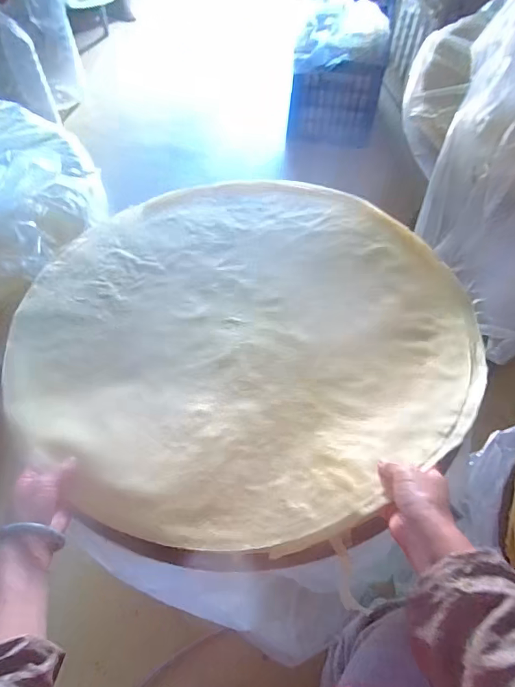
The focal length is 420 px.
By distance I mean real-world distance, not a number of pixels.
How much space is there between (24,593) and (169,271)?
512 mm

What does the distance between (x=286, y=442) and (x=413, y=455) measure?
5.98 inches

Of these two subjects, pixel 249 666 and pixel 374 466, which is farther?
pixel 249 666

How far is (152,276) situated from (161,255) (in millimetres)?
48

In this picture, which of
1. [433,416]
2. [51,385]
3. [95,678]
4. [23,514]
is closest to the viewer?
[23,514]

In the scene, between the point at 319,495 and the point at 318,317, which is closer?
the point at 319,495

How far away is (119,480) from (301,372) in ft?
0.947

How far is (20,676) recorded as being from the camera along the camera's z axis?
30.6cm

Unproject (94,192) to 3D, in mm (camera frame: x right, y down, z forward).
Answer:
(-365, -324, 985)

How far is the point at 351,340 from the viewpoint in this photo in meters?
0.630

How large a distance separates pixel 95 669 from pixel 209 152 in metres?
1.672

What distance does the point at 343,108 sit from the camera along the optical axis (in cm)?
175.3

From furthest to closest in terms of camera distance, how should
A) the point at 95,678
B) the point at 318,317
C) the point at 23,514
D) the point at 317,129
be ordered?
the point at 317,129 > the point at 95,678 > the point at 318,317 > the point at 23,514

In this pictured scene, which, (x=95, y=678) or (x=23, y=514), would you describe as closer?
(x=23, y=514)

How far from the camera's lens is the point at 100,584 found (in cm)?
81.6

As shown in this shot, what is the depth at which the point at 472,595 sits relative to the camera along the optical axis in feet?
0.974

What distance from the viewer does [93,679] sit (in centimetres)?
75.2

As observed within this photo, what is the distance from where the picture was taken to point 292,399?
58.3 cm

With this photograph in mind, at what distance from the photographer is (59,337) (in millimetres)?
635

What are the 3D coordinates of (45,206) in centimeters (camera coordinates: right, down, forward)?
(-43.5, -26.9, 89.7)

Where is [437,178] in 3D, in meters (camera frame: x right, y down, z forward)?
(0.331, -0.294, 0.856)

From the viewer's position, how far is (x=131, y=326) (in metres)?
0.650

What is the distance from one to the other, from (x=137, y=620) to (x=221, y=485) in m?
0.594
